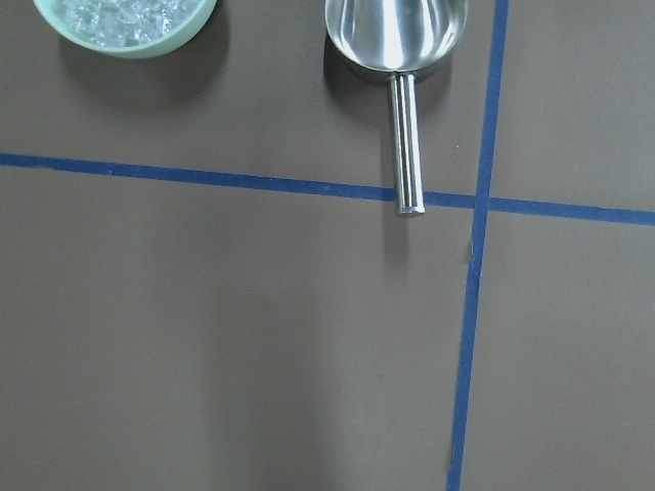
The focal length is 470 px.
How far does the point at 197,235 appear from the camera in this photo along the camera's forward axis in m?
0.37

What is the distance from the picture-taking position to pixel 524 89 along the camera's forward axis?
0.36m

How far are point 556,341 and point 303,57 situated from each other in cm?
28.9

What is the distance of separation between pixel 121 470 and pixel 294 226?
0.772 ft

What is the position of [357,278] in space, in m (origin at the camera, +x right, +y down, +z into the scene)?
(0.022, 0.027, 0.363)

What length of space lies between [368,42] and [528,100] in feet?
0.42

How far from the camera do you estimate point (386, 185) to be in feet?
1.19

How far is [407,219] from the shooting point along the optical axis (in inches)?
14.21

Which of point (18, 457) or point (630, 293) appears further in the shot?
point (18, 457)

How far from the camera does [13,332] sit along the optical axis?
1.234 ft

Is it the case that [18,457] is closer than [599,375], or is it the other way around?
[599,375]

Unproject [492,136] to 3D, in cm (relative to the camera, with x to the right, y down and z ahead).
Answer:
(12.4, -8.1, 35.8)

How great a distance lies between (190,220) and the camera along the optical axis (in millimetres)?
369

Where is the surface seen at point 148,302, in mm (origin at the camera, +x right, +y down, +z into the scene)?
(-141, 46, 371)

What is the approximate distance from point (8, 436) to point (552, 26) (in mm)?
532

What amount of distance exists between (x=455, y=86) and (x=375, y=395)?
0.24 m

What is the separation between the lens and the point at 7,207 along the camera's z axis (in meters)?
0.38

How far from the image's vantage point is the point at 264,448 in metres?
0.37

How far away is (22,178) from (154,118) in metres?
0.12

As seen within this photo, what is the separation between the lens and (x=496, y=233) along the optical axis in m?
0.36
